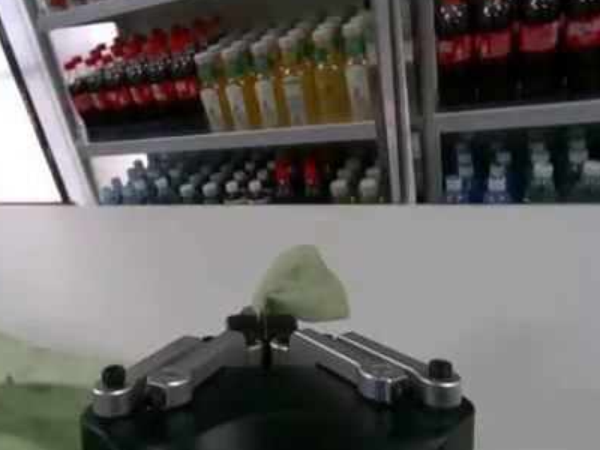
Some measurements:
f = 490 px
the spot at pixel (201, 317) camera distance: 17.2 in
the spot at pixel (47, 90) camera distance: 84.0 in
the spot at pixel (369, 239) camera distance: 19.7 in
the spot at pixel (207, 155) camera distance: 58.6 in
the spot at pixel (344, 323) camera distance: 15.7 in
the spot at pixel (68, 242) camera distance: 24.7 in
